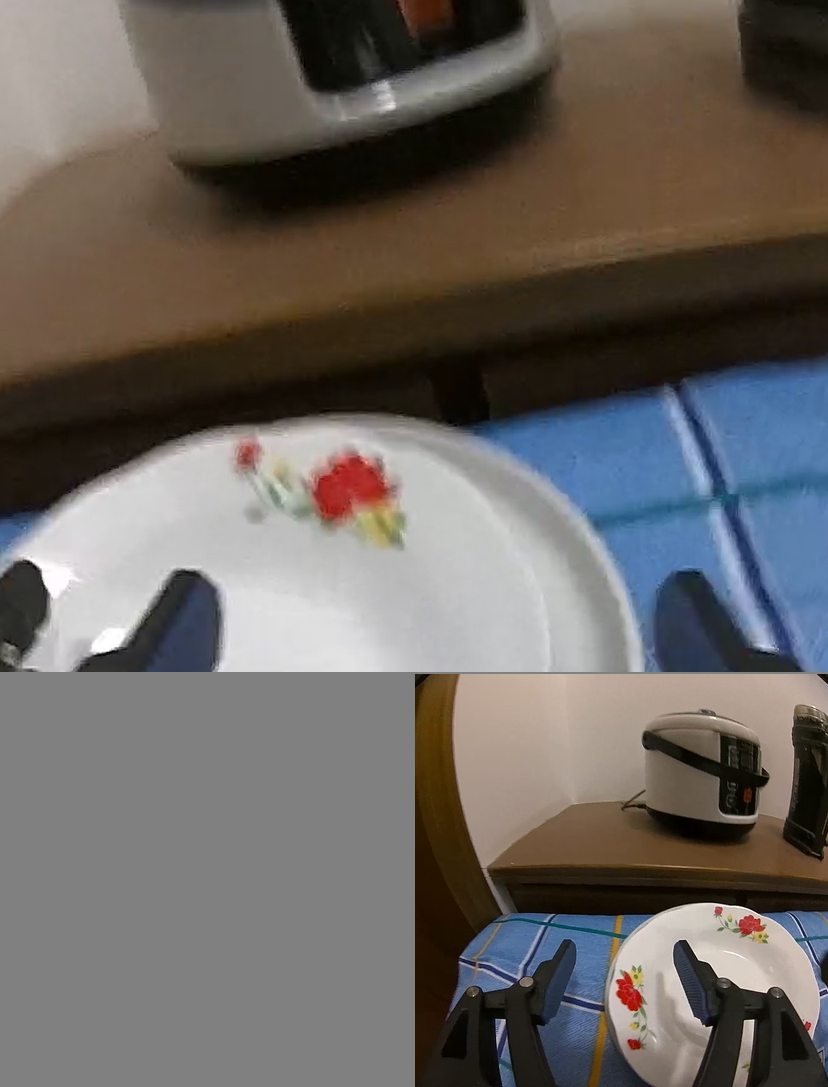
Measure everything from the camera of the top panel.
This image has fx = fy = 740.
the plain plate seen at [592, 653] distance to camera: 166 millimetres.
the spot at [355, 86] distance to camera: 283 millimetres.
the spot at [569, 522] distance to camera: 197 millimetres.
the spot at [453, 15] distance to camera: 282 millimetres.
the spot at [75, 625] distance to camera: 193 millimetres.
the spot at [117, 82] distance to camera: 603 millimetres.
